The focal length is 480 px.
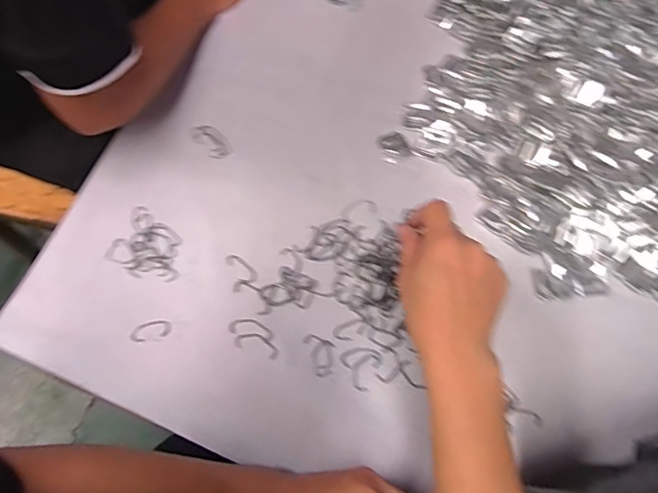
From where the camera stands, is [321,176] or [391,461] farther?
[321,176]

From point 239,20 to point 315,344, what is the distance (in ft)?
1.341

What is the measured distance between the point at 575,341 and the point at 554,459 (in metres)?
0.106

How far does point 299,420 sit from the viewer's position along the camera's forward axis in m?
0.433

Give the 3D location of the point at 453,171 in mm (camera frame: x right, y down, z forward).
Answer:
(132, -81, 527)

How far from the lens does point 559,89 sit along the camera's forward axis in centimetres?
52.8

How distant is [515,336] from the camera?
0.468m

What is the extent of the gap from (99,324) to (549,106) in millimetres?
520

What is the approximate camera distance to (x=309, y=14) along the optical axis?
61.0cm

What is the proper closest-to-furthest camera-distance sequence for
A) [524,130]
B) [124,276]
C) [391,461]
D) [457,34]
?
[391,461]
[124,276]
[524,130]
[457,34]

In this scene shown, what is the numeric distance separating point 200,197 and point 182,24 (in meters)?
0.201

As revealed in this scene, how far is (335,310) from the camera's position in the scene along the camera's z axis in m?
0.470

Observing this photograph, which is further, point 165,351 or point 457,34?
point 457,34

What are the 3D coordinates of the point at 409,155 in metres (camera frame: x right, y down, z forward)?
(0.086, -0.100, 0.534)

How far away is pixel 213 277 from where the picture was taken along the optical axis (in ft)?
1.567

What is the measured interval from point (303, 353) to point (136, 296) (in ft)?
0.573

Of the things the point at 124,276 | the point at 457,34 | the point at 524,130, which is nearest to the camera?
the point at 124,276

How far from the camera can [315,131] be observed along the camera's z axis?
0.548 m

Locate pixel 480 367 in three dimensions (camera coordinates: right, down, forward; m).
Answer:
(0.094, 0.076, 0.314)

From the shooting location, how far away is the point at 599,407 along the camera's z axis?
1.432 ft

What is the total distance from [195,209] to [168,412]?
0.206 m

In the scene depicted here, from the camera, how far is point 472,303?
0.323 meters

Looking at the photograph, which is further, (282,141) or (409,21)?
(409,21)
